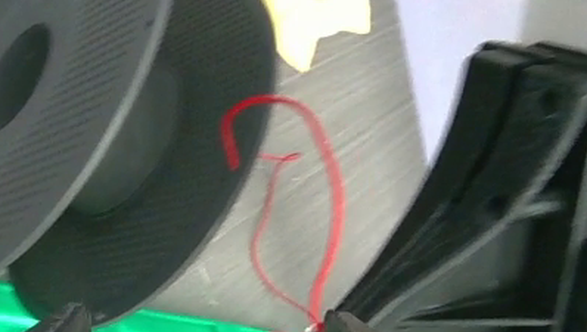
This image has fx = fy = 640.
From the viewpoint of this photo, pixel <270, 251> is 56cm away.
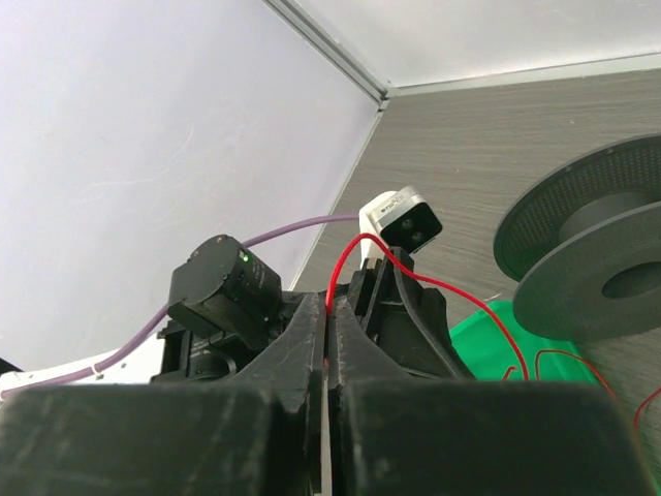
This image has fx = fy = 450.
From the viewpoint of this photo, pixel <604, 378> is 43cm away.
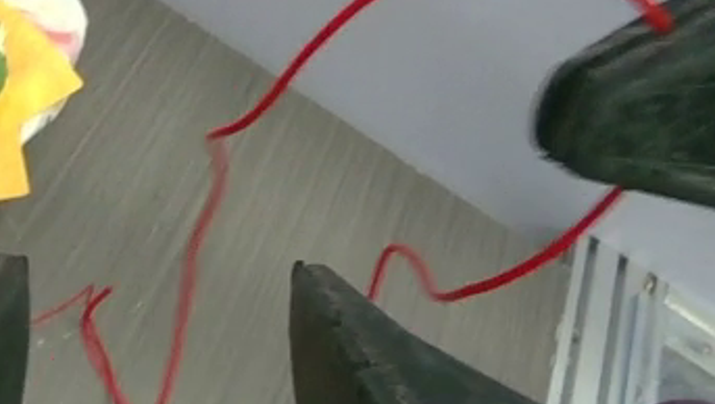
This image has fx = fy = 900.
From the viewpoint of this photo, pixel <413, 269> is 69cm away.
